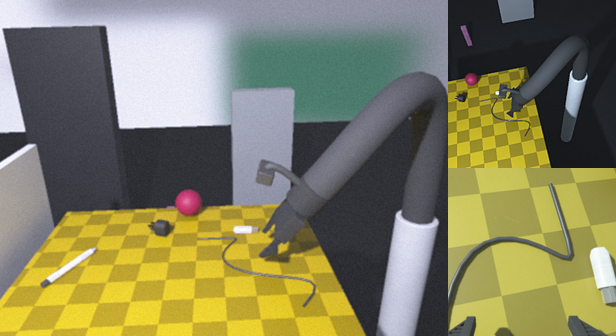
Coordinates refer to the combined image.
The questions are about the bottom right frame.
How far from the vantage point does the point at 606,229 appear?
23.4 cm

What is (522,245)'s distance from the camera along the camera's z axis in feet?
0.67

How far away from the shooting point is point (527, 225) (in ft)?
0.70

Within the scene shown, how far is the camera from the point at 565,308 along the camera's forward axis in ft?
0.63

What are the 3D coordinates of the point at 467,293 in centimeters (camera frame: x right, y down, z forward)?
(-6.0, 3.9, 17.6)

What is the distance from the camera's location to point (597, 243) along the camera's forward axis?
0.23m

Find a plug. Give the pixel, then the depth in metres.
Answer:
[604,274], 0.197 metres

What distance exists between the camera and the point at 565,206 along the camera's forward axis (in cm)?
23.3

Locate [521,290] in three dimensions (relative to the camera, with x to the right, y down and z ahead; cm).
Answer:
(-1.0, 3.8, 18.8)

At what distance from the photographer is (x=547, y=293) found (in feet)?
0.63

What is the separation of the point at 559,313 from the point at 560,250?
65mm

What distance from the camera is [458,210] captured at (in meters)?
0.20
